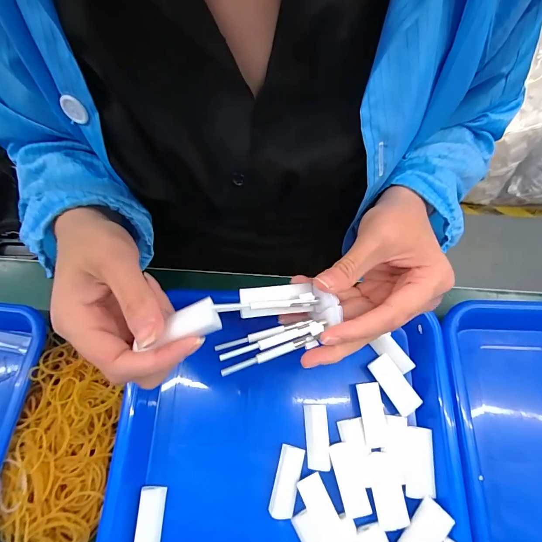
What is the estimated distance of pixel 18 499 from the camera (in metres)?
0.24

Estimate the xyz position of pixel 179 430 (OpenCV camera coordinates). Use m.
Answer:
(-0.075, 0.129, 0.270)

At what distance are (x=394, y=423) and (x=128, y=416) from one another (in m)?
0.20

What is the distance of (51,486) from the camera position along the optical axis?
236mm

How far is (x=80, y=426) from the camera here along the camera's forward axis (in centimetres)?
25.8

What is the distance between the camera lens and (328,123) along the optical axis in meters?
0.20

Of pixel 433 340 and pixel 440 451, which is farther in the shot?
pixel 433 340

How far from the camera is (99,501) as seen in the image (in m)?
0.24

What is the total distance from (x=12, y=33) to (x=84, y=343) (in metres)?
0.20

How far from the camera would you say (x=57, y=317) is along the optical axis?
179mm

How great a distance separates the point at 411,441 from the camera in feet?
0.82

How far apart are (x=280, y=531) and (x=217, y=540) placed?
4.8cm

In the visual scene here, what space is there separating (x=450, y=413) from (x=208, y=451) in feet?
0.62

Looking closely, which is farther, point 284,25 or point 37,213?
point 37,213

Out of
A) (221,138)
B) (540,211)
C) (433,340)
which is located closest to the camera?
(221,138)

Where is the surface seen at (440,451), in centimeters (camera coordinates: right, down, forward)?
(12.3, 13.1, 24.1)

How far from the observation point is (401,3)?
16.1 cm

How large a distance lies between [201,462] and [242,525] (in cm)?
5.3

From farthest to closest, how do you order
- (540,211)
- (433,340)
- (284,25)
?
(540,211) → (433,340) → (284,25)

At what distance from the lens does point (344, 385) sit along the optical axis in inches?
10.73

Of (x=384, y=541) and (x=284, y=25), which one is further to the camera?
(x=384, y=541)

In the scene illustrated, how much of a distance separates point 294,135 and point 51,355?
26.9 centimetres

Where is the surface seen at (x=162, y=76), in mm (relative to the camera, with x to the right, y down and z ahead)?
(-65, -117, 199)
